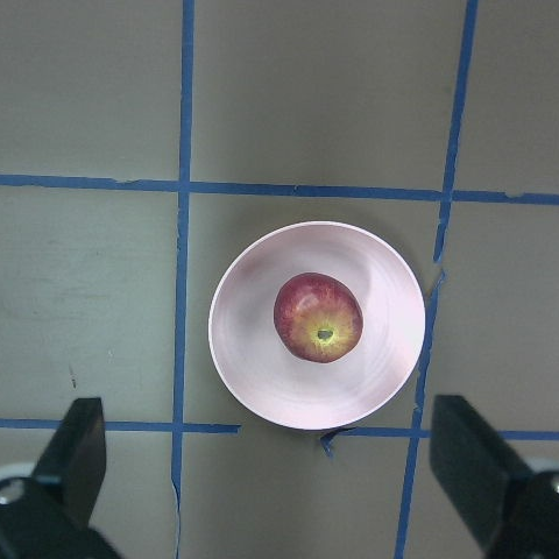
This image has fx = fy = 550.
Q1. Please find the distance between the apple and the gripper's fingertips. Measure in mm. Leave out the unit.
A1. 284

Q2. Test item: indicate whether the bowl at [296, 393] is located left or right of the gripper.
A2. right

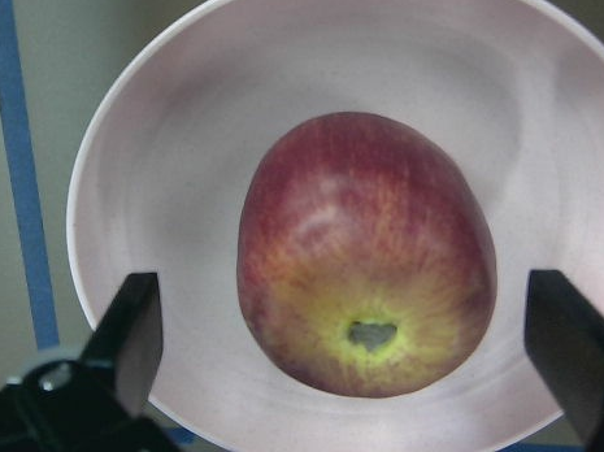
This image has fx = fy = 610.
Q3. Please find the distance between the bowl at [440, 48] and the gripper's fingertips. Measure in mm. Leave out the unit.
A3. 79

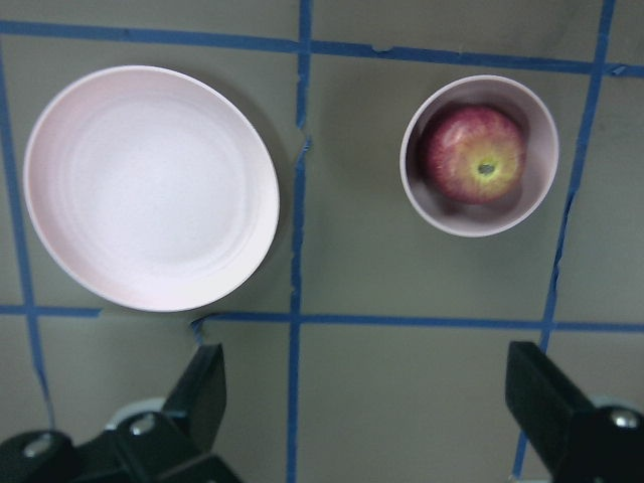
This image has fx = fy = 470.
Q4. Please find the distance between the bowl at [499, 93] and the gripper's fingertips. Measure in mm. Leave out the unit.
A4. 276

